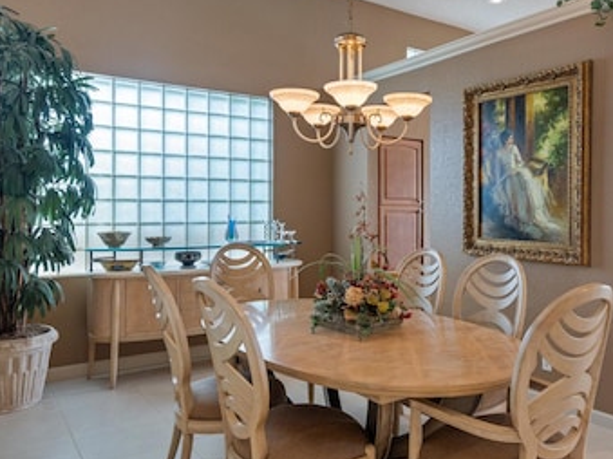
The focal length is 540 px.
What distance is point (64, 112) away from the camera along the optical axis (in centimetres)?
369

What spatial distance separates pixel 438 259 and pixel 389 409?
47.6 inches

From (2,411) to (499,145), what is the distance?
11.9ft

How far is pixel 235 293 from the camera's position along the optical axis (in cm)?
357

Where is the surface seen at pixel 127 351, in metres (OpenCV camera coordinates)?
(-1.39, 0.97, 4.54)

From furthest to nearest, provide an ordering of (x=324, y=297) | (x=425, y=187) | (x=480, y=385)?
(x=425, y=187), (x=324, y=297), (x=480, y=385)

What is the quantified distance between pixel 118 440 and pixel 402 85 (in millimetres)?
3354

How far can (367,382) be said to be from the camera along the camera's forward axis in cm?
175

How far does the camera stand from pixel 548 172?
3288 millimetres

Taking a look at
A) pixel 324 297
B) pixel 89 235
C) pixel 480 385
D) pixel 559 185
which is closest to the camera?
pixel 480 385

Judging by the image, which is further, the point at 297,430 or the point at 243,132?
the point at 243,132

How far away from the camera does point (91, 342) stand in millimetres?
4202

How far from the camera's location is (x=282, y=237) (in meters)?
5.01

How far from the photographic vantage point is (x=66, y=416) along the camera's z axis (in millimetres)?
3560

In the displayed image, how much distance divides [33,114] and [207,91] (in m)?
1.62

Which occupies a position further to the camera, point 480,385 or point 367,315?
point 367,315

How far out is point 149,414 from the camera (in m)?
3.54

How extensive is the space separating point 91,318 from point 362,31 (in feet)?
12.5

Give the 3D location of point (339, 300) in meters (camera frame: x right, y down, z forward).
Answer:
(0.16, 0.32, 2.44)

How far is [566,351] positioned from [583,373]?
117 mm

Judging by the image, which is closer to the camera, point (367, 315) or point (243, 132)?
point (367, 315)

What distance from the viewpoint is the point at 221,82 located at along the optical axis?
16.0 feet

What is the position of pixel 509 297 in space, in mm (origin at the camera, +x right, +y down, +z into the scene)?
(1069, 355, 2725)
